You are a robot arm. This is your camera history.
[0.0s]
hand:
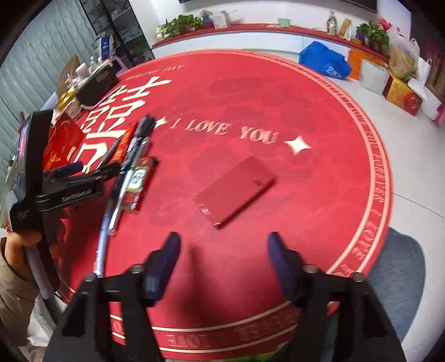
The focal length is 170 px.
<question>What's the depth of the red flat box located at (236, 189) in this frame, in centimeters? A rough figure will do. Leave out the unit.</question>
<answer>16</answer>
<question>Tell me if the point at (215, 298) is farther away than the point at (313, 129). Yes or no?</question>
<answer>no</answer>
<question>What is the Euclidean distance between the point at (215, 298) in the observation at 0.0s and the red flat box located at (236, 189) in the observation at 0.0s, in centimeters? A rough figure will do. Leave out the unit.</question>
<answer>10</answer>
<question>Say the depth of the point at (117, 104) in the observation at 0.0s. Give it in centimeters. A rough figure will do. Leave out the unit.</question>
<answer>33</answer>
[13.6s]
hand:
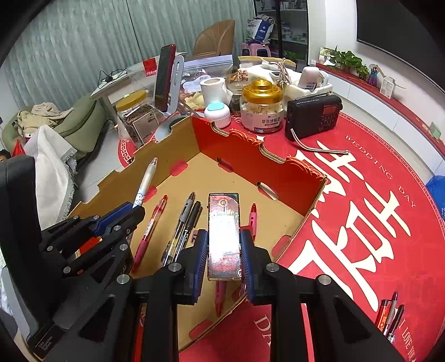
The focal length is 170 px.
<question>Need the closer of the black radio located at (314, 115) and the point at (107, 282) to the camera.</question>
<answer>point at (107, 282)</answer>
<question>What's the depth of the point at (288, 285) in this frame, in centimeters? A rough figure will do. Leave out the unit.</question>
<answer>6</answer>
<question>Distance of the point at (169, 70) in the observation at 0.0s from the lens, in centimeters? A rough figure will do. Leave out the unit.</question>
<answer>35</answer>
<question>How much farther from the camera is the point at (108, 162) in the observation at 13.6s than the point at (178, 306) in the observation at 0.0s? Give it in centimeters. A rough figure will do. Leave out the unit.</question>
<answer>104</answer>
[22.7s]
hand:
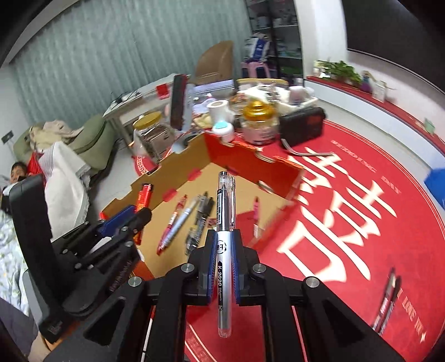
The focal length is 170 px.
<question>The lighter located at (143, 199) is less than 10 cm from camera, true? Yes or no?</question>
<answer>no</answer>
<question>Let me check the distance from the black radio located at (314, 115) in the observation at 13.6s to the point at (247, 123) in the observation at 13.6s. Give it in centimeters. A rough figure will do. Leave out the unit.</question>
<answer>15</answer>
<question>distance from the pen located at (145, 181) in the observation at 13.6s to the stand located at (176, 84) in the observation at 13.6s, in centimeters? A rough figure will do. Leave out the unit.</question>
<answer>23</answer>
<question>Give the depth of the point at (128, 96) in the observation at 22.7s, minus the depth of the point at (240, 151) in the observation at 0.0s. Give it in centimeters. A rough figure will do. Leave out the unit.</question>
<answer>97</answer>
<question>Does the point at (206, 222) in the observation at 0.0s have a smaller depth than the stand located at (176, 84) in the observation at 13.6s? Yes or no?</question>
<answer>yes</answer>
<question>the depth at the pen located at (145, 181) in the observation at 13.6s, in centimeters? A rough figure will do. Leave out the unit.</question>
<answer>18</answer>
